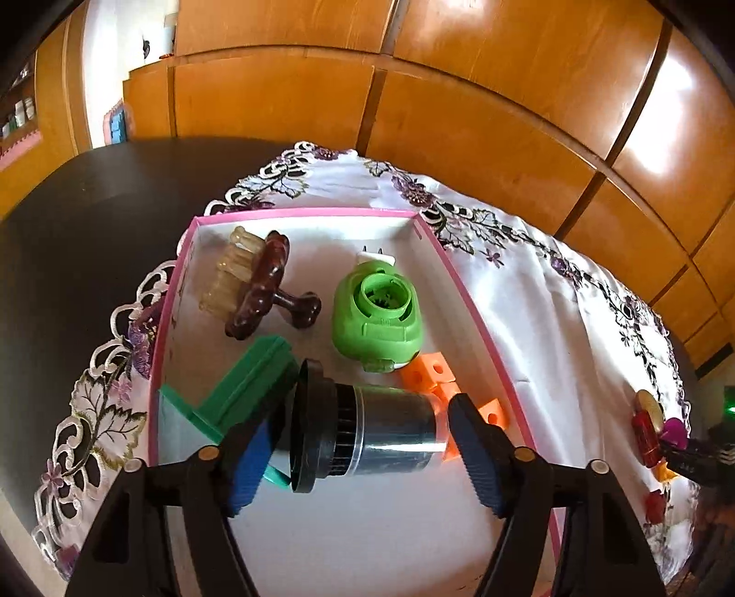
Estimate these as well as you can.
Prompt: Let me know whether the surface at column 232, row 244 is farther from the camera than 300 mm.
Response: no

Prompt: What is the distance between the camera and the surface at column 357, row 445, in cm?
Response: approximately 10.1 cm

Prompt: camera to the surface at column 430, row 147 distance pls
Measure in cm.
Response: approximately 36.7 cm

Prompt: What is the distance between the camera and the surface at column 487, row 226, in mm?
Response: approximately 319 mm

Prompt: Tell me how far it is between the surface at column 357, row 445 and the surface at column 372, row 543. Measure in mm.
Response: approximately 67 mm

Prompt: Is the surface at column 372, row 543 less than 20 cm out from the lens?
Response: yes

